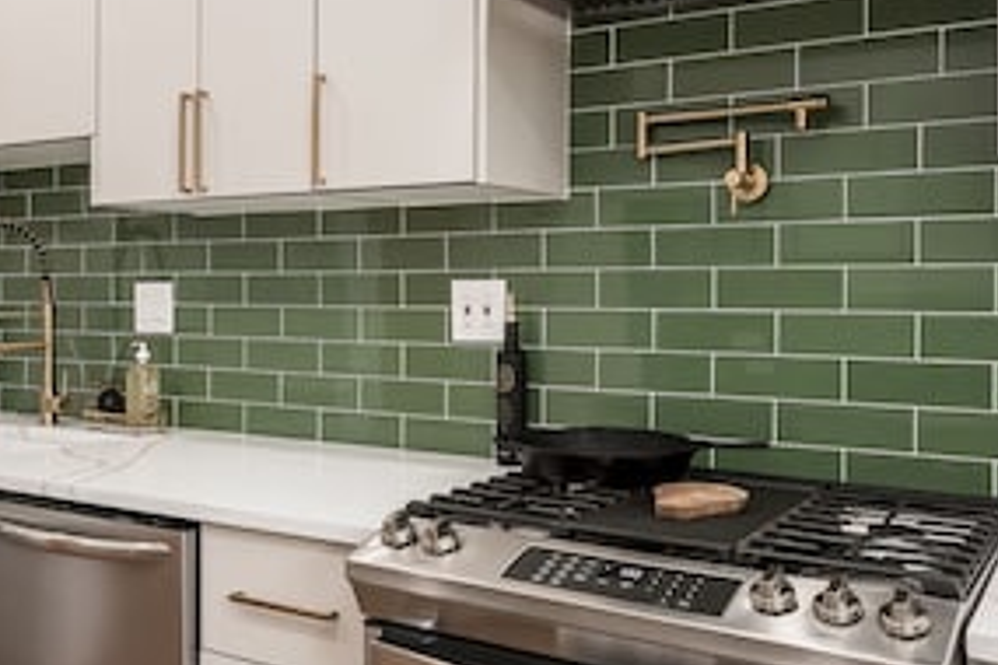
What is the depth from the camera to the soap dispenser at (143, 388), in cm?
275.8
